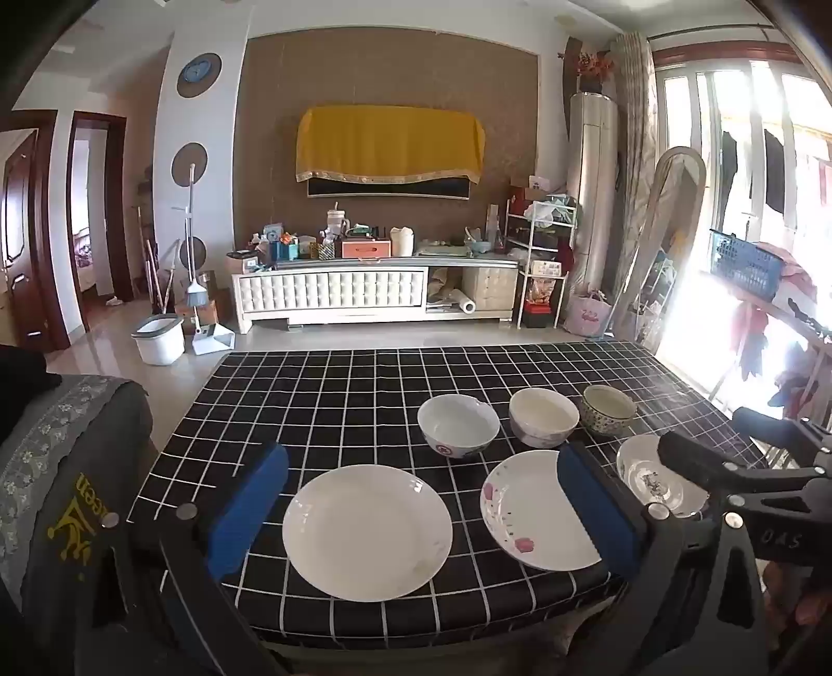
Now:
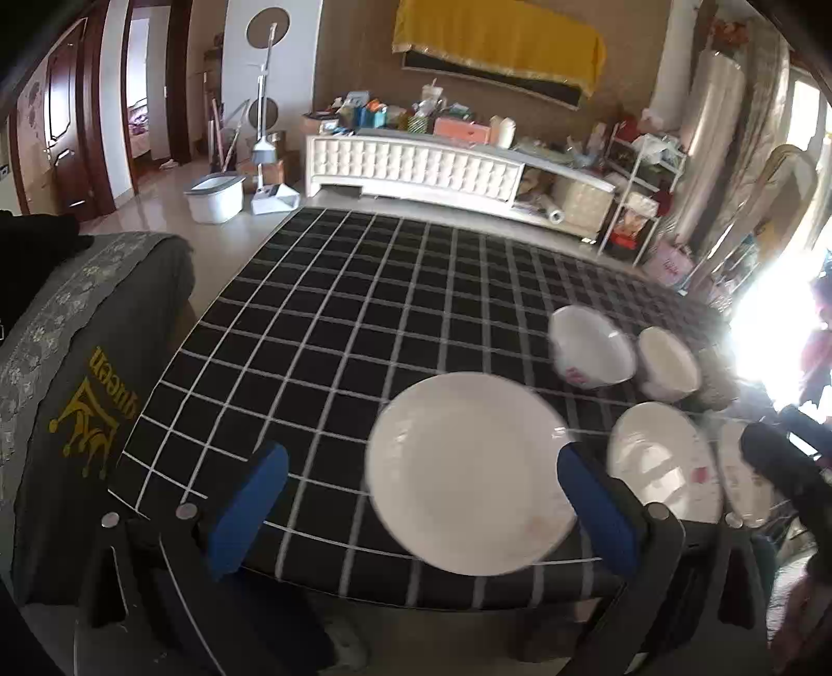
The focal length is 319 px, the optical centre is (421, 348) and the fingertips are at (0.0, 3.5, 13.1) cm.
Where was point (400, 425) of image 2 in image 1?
[304, 509]
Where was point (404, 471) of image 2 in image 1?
[312, 541]
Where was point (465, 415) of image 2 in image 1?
[354, 496]
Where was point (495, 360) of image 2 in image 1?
[382, 453]
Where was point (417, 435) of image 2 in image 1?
[317, 515]
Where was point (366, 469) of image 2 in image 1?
[283, 542]
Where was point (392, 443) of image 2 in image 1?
[300, 523]
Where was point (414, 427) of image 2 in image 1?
[314, 510]
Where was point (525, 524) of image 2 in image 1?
[413, 566]
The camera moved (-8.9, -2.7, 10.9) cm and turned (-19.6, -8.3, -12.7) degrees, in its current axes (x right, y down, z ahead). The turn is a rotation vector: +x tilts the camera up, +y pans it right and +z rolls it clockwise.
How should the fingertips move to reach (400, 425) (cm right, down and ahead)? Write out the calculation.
Match in image 1: (304, 509)
Lens distortion: too large to triangulate
Depth by eye: about 26.3 cm
Right of the camera: about -1.8 cm
Down from the camera: about 6.5 cm
Offset = (right, down, depth) - fingertips = (-1.8, 6.5, 26.3) - (0.0, 3.5, 13.1) = (-1.8, 3.0, 13.2) cm
Would closing now pinch that exact spot? no
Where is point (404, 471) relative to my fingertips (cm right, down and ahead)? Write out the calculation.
Match in image 1: (312, 541)
Lens distortion: too large to triangulate
Depth by eye: about 24.7 cm
Right of the camera: about -1.3 cm
Down from the camera: about 10.1 cm
Offset = (right, down, depth) - fingertips = (-1.3, 10.1, 24.7) - (0.0, 3.5, 13.1) = (-1.3, 6.6, 11.6) cm
Would closing now pinch that exact spot? no
